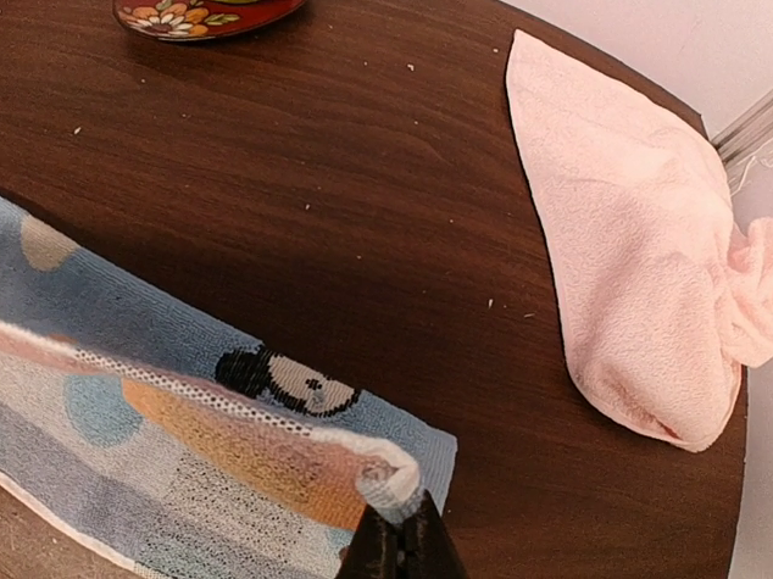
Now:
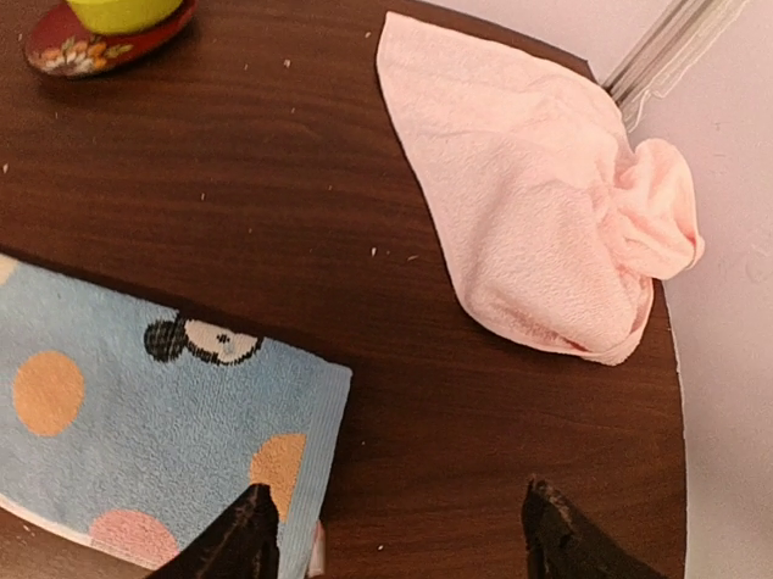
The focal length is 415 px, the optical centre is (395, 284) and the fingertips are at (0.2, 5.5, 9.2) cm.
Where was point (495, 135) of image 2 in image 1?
[623, 191]
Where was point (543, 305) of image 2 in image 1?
[651, 388]
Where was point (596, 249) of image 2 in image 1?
[711, 337]
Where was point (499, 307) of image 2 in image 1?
[607, 384]
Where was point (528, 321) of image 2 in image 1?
[631, 401]
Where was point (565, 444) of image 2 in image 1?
[634, 527]
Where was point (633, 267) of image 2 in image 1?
[730, 353]
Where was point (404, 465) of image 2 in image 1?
[485, 537]
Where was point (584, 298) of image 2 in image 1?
[689, 385]
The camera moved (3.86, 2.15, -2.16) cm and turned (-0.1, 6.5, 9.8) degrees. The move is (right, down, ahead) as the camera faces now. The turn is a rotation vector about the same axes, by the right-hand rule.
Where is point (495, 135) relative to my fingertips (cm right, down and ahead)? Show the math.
Same point in image 1: (623, 191)
Lens distortion: too large to triangulate
Depth ≈ 27.7 cm
Right of the camera ≈ 7.2 cm
Down from the camera ≈ -10.6 cm
From the fingertips = (right, down, depth) - fingertips = (7.2, -10.6, 27.7) - (0.2, 5.5, 9.2) = (7.0, -16.1, 18.5) cm
If I closed now, would that point be between the fingertips? no
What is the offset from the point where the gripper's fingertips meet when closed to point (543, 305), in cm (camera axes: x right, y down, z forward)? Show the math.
Same point in image 1: (651, 388)
Lens distortion: too large to triangulate
Depth ≈ 22.3 cm
Right of the camera ≈ 8.3 cm
Down from the camera ≈ 1.2 cm
From the fingertips = (right, down, depth) - fingertips = (8.3, 1.2, 22.3) - (0.2, 5.5, 9.2) = (8.1, -4.3, 13.1) cm
If I closed now, would that point be between the fingertips? no
